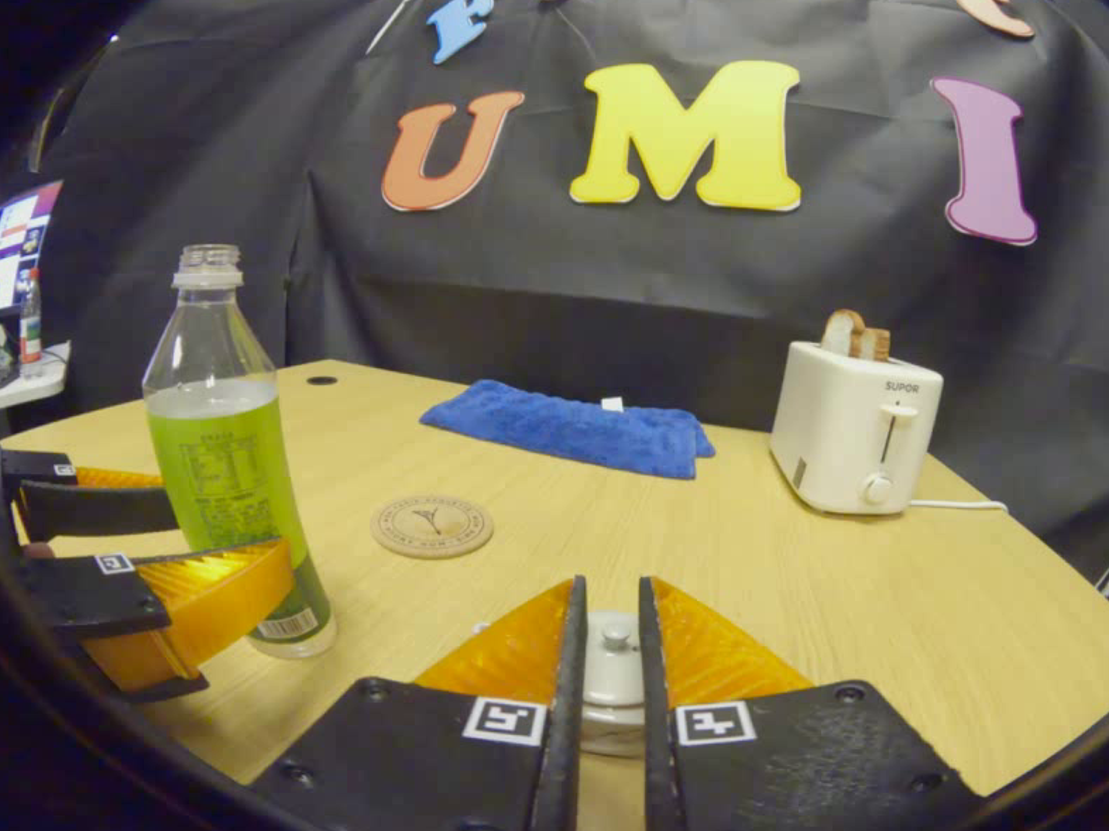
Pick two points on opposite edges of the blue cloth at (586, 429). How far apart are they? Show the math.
Actual size ≈ 36.6 cm
Opposite edges: (437, 406), (714, 450)
Size in the image = √((714 − 437)² + (450 − 406)²) = 280 px
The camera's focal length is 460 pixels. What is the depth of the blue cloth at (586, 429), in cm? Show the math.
Depth = focal length × actual size ÷ size in the image = 460 × 36.6 ÷ 280 = 60.1 cm
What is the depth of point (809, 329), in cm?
62.2
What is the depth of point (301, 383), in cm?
70.5
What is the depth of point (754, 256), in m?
0.623
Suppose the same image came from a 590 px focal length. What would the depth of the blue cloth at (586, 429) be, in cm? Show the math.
Depth = focal length × actual size ÷ size in the image = 590 × 36.6 ÷ 280 = 77.1 cm
